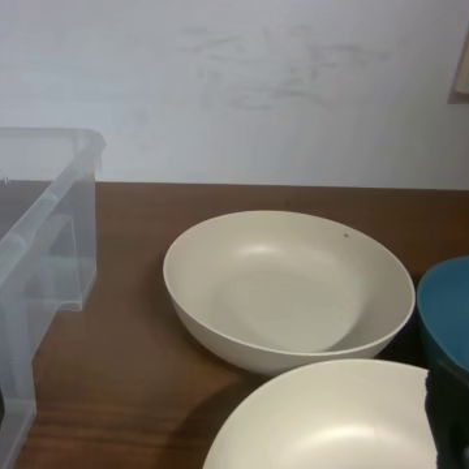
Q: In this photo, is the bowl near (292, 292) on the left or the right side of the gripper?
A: right
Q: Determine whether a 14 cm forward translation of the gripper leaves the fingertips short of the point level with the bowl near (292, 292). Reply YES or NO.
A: YES
